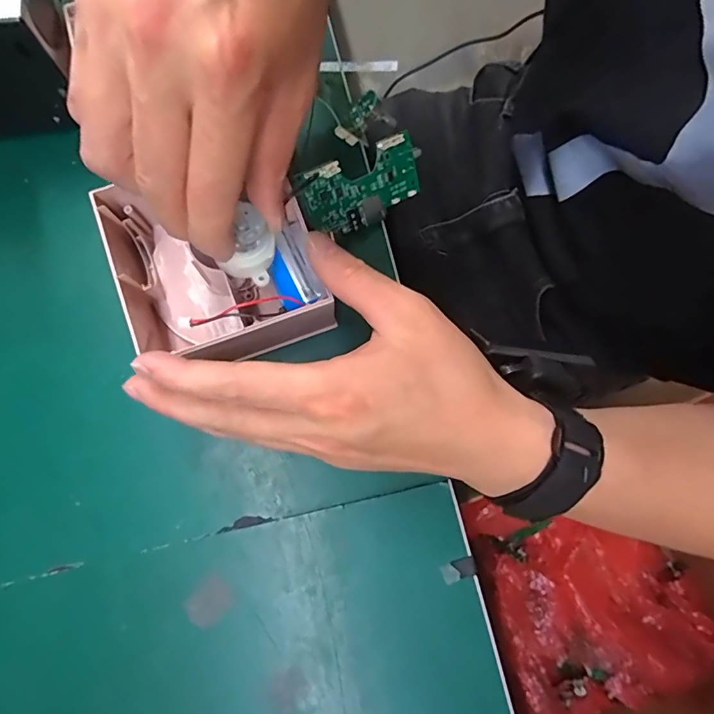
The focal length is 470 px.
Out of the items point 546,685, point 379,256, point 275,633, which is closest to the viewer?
point 275,633

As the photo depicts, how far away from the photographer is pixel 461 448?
209 millimetres

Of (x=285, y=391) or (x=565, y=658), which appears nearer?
(x=285, y=391)

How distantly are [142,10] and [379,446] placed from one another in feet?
0.585

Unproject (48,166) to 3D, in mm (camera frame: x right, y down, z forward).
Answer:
(-197, -121, 289)

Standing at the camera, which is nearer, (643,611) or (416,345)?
(416,345)

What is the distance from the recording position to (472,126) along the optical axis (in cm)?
45.1

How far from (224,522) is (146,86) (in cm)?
20.8

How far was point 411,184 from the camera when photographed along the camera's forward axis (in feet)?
0.959

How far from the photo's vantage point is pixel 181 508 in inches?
10.09

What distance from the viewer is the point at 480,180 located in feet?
1.417

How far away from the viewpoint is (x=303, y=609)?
0.251 metres

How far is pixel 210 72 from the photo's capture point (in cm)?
14.8

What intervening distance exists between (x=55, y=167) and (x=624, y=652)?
1.029 meters

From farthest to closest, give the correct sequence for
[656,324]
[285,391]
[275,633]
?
[656,324]
[275,633]
[285,391]

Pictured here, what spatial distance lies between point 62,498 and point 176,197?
184mm

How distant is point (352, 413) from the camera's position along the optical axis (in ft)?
0.652

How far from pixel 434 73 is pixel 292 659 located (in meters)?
1.295

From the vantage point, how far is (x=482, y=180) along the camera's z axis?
0.430 metres

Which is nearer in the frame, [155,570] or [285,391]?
[285,391]

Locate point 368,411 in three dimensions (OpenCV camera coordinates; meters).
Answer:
(0.005, 0.023, 0.199)

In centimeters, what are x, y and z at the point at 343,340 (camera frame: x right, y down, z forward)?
(-0.7, -0.8, 21.9)

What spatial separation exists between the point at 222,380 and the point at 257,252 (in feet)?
0.232
